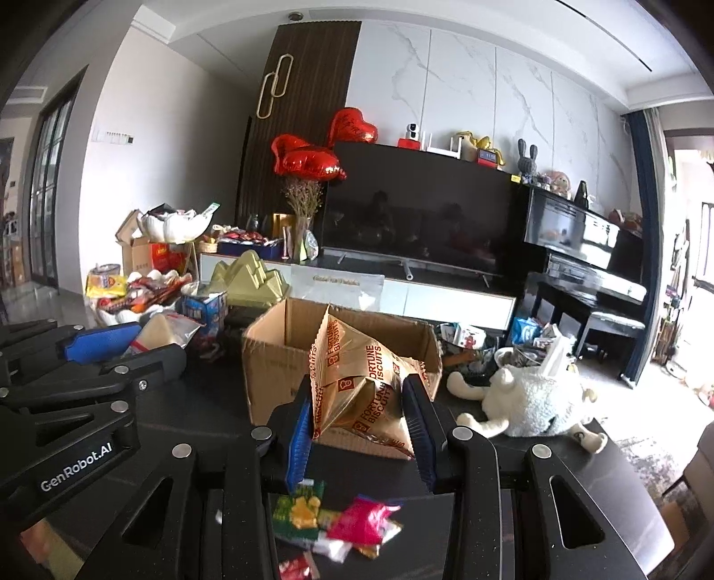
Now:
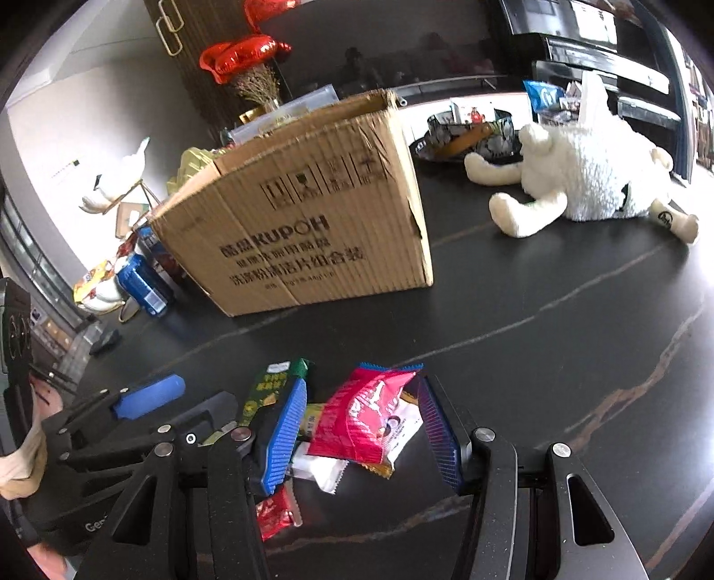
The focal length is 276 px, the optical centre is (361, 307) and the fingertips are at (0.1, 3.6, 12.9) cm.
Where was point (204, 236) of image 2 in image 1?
[286, 377]
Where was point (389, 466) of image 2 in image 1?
[375, 552]
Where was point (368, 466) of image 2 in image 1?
[363, 551]
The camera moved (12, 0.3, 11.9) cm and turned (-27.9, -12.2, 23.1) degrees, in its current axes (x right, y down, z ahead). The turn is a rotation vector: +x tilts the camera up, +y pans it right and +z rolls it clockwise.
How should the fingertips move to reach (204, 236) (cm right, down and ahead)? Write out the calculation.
Match in image 1: (286, 377)
Lens distortion: too large to triangulate
Depth by eye ≈ 20.0 cm
Right of the camera ≈ -13.2 cm
Down from the camera ≈ -6.0 cm
Offset = (right, down, depth) - fingertips = (-13.2, -6.0, 20.0) - (0.1, 3.6, 12.9) = (-13.3, -9.6, 7.1) cm
Would the fingertips close on that exact spot? no
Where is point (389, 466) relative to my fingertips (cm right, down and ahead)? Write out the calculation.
Match in image 1: (375, 552)
Lens distortion: too large to triangulate
Depth by eye ≈ 14.3 cm
Right of the camera ≈ 1.7 cm
Down from the camera ≈ 9.5 cm
Offset = (right, down, depth) - fingertips = (1.7, 9.5, 14.3) - (0.1, 3.6, 12.9) = (1.6, 5.9, 1.4) cm
Would the fingertips close on that exact spot? no
